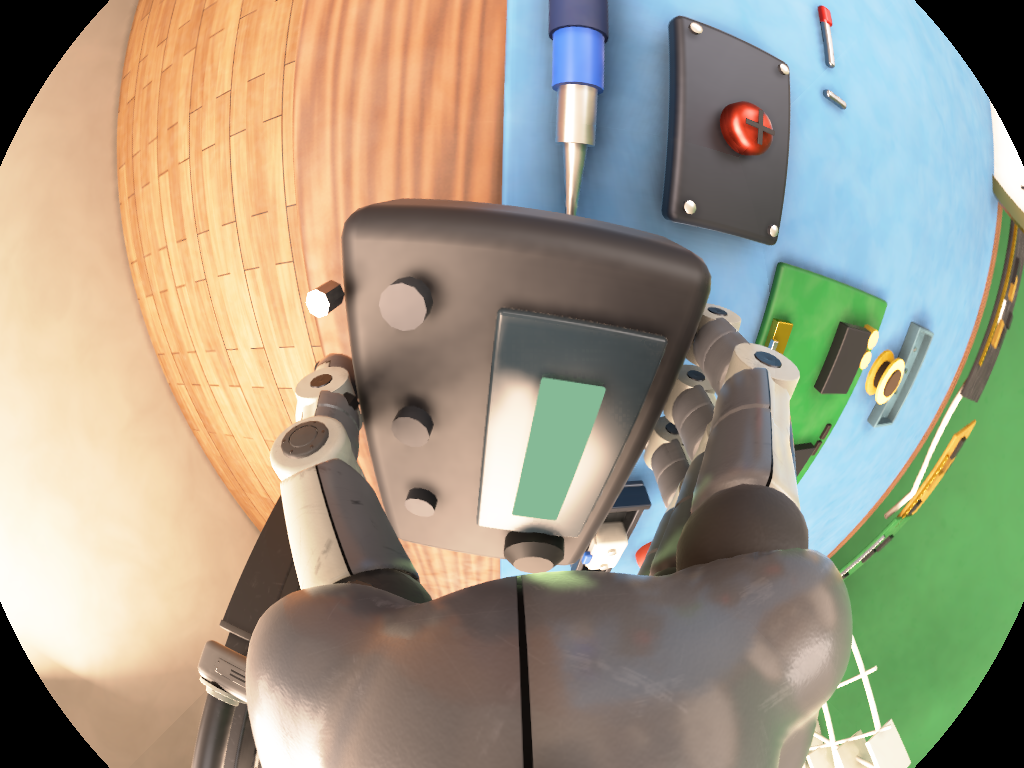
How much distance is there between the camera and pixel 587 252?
9.1cm

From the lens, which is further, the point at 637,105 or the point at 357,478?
the point at 637,105

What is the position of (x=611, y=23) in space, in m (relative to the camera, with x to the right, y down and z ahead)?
(0.060, -0.218, 0.111)

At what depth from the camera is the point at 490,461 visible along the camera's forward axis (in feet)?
0.445

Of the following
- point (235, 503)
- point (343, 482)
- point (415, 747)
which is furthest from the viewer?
point (235, 503)

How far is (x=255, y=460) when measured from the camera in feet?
4.593

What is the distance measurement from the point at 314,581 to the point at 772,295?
1.006ft

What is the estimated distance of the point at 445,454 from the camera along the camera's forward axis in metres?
0.142

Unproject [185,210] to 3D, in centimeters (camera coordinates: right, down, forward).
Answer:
(-124.2, -66.0, 71.1)

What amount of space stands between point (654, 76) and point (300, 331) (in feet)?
4.005

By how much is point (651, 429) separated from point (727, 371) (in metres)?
0.047

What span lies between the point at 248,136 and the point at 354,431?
1.243m

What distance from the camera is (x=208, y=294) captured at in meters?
0.908

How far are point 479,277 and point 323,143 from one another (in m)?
0.182

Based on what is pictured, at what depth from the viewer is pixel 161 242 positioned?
0.753 meters

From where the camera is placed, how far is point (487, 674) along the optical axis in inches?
0.83

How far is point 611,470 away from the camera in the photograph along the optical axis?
0.438ft

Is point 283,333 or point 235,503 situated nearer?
point 283,333

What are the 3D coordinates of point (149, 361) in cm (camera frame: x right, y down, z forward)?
(-185.9, -11.5, 98.8)

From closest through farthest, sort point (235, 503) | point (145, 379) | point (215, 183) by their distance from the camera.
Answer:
point (215, 183) < point (145, 379) < point (235, 503)

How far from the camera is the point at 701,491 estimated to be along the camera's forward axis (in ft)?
0.179

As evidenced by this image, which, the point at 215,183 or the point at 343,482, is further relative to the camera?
the point at 215,183

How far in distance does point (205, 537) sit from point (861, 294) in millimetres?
2679
